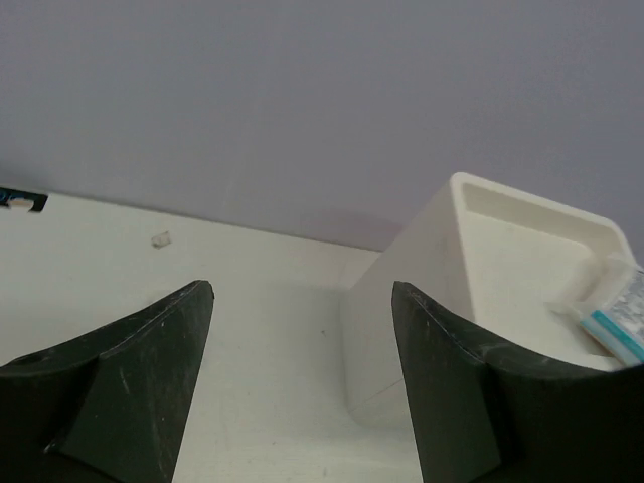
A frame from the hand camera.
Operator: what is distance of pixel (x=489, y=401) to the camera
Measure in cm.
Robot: Roughly 6.7 cm from the viewpoint.
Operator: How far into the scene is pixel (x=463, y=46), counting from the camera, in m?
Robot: Looks like 0.437 m.
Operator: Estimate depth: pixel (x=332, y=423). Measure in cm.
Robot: It's about 49.8 cm away.
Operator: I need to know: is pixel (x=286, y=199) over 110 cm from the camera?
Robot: nope
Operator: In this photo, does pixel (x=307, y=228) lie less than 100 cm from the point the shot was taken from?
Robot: yep
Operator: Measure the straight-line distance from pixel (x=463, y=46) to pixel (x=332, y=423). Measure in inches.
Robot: Roughly 18.6 in.
